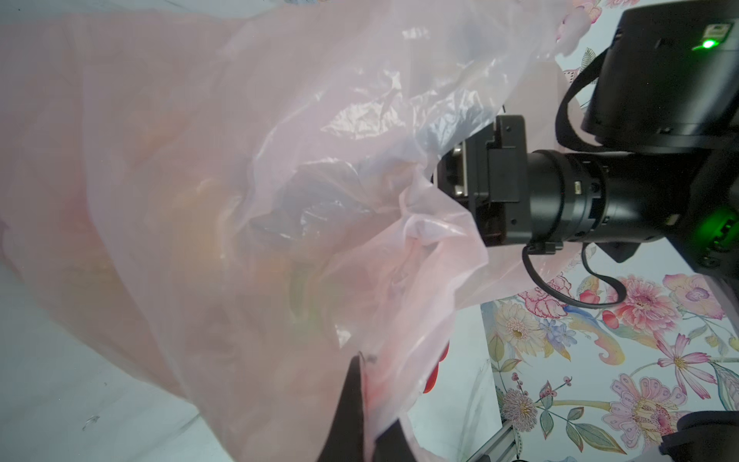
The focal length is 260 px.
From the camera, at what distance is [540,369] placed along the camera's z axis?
0.687 meters

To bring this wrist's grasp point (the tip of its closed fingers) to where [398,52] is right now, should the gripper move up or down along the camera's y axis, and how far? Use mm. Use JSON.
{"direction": "up", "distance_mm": 106}

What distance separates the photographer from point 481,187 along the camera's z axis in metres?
0.126

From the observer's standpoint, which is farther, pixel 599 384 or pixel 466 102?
pixel 599 384

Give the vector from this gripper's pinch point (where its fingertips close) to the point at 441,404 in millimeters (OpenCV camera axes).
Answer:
(137, 255, 375)

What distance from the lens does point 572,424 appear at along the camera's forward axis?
0.621 meters

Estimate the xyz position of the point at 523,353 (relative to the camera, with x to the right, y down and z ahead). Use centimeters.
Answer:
(43.8, 33.3, 72.0)

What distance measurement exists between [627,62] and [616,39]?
1.8cm

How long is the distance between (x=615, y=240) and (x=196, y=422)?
32.2 cm

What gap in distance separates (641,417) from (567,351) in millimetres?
155

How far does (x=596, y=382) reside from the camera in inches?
24.07

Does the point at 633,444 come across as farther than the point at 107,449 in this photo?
Yes

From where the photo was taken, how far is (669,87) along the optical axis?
117mm

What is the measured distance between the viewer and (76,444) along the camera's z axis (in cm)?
16.2

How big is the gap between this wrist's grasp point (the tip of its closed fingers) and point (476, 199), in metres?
0.091

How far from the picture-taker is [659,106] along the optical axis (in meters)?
0.121

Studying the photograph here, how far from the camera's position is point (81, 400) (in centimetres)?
16.7

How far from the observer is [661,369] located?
55.2cm

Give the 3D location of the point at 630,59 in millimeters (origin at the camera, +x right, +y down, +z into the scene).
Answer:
(131, -77, 127)

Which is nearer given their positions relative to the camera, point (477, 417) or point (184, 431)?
point (184, 431)

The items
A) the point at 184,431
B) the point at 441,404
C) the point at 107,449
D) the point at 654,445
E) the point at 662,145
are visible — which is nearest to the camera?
the point at 662,145

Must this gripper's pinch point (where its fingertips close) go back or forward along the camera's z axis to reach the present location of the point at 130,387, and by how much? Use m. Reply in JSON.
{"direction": "forward", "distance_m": 0.090}

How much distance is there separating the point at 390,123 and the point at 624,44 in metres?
0.136

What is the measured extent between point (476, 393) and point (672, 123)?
62.5cm

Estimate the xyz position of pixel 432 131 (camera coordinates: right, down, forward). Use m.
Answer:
(0.026, -0.034, 0.100)

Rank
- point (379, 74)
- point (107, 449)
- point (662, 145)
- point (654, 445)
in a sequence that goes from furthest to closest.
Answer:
point (654, 445), point (107, 449), point (662, 145), point (379, 74)

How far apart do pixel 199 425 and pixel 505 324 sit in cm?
78.8
